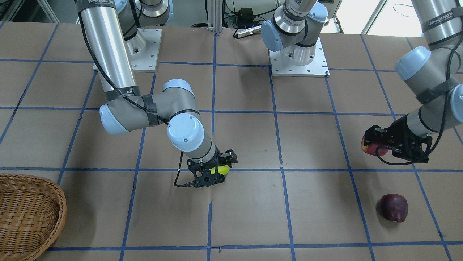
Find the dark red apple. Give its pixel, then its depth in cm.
(395, 207), 75.1 cm
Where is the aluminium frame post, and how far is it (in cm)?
(214, 7), 108.8 cm
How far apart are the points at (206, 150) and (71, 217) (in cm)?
48.9
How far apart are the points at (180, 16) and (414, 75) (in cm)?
213.3
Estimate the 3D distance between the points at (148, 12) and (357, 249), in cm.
103.7
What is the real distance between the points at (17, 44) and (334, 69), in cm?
138.4
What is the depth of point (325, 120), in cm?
97.9
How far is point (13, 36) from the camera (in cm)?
111.2
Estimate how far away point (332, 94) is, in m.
1.04
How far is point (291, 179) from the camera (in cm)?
84.7
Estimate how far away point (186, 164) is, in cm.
86.2
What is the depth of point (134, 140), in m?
0.90
